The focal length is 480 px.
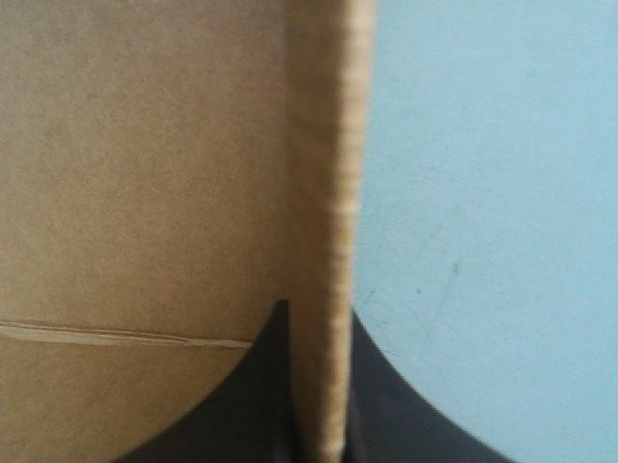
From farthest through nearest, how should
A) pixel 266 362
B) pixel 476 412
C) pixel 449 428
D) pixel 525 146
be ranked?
pixel 525 146, pixel 476 412, pixel 266 362, pixel 449 428

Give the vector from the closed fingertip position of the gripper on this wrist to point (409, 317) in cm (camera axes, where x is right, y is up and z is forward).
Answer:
(8.1, -5.6, 26.3)

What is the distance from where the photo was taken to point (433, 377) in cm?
37.4

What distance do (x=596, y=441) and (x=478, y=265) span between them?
155 mm

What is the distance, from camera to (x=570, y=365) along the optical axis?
0.379 metres

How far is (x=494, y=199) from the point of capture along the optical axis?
41.3 cm

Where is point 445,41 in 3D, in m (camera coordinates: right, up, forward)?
(0.129, 0.156, 0.449)

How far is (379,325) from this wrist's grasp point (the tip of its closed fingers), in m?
0.274

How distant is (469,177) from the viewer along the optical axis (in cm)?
41.7

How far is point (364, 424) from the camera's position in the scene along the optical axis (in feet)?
0.228

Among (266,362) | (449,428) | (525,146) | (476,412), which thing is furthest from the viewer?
(525,146)

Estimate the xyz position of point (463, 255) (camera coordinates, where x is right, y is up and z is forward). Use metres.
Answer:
(0.130, -0.039, 0.400)

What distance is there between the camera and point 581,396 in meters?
0.373

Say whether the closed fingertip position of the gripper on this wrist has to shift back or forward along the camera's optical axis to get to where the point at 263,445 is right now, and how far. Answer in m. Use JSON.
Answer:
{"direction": "back", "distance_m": 0.060}

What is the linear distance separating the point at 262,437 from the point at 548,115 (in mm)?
447

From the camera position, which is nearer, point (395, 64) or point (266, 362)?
point (266, 362)

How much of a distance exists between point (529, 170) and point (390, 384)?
38.9 cm

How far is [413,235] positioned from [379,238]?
0.094ft

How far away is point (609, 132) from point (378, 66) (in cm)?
21.5

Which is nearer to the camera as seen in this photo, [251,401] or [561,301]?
[251,401]

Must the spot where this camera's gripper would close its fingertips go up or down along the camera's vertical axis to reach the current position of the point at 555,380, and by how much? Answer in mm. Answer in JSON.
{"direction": "down", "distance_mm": 102}

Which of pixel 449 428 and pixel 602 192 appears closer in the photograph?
pixel 449 428

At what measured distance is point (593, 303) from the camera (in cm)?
39.2

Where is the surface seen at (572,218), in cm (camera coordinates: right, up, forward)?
(22.5, -0.8, 41.0)

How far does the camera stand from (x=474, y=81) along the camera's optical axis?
439mm

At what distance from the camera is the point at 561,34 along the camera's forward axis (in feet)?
1.494

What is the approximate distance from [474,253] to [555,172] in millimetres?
106
